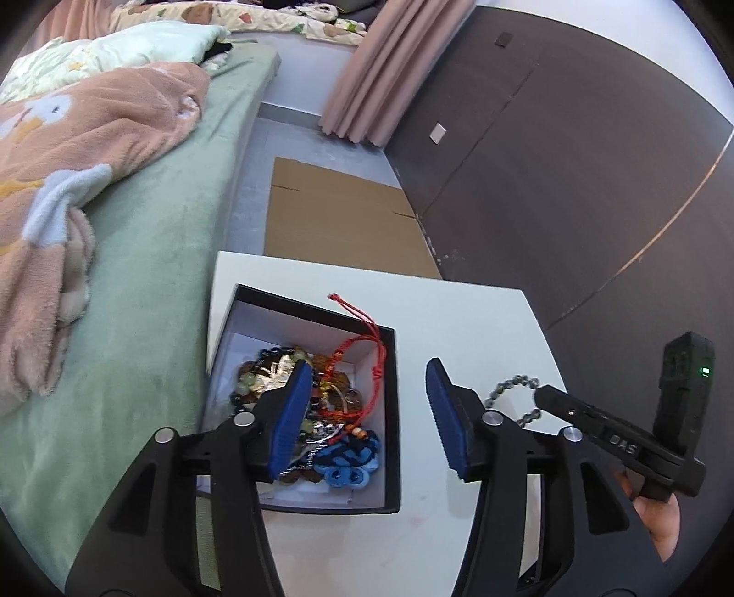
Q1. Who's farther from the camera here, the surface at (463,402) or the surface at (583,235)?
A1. The surface at (583,235)

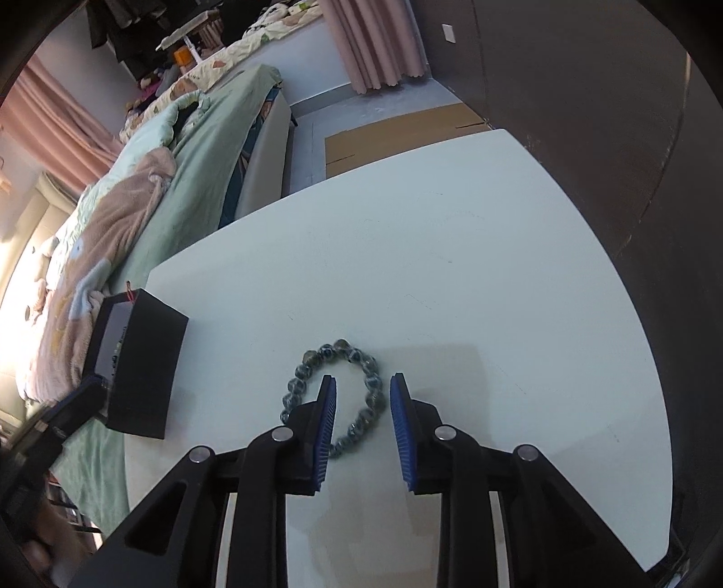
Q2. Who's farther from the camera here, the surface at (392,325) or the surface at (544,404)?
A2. The surface at (392,325)

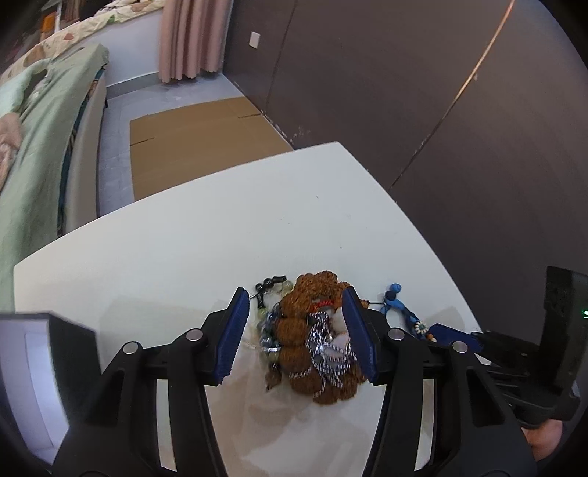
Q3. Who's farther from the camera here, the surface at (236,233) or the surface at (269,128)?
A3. The surface at (269,128)

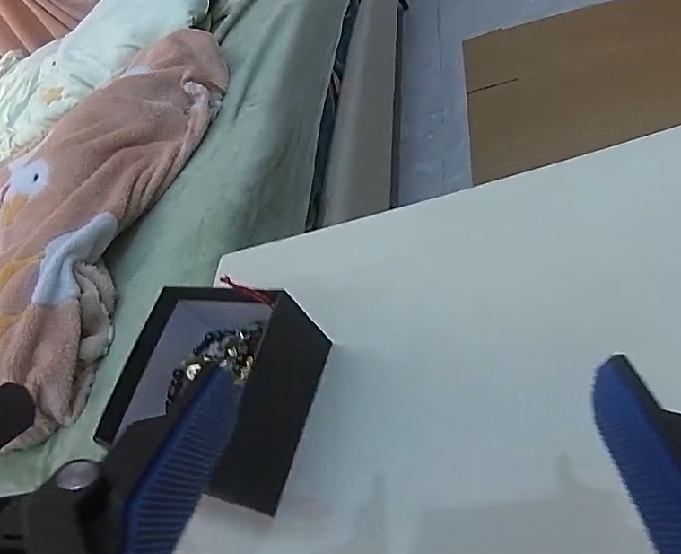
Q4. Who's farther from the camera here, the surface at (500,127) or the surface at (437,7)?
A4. The surface at (437,7)

